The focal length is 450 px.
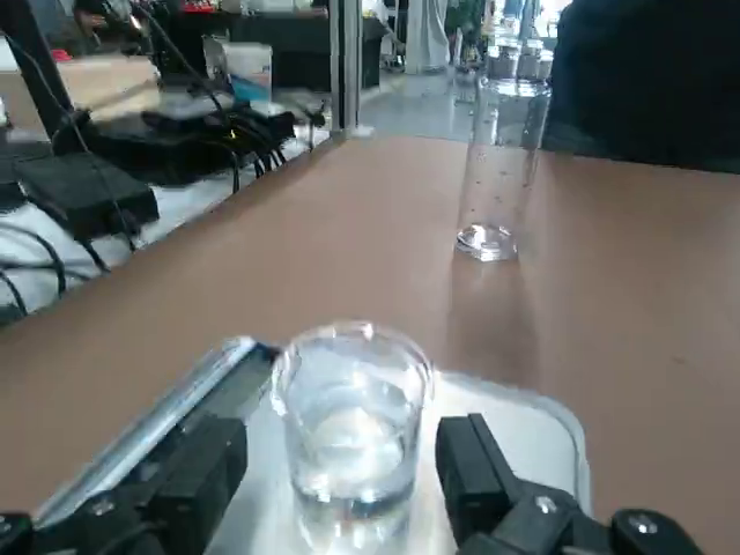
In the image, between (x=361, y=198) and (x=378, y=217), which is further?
(x=361, y=198)

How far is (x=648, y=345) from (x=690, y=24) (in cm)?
52.8

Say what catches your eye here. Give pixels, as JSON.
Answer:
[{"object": "small clear glass measuring cup", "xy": [350, 430]}]

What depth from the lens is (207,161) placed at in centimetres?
57.7

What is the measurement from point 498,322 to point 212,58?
652.9cm

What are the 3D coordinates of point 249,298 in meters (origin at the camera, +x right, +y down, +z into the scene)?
(-0.095, 0.013, 0.341)

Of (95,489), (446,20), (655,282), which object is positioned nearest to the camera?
(95,489)

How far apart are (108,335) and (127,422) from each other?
0.086 metres

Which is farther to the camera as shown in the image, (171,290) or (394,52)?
(394,52)

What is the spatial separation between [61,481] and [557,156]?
70.5 centimetres

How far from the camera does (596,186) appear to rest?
0.575 m

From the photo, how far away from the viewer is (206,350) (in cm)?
28.9

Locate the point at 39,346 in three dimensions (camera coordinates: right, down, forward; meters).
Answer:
(-0.217, 0.042, 0.288)

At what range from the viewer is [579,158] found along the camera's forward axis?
0.677 m

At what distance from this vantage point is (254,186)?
0.543m

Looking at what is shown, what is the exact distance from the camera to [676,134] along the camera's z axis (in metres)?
0.661

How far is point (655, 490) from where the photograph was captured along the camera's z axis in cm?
21.3

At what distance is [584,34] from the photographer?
0.666 metres
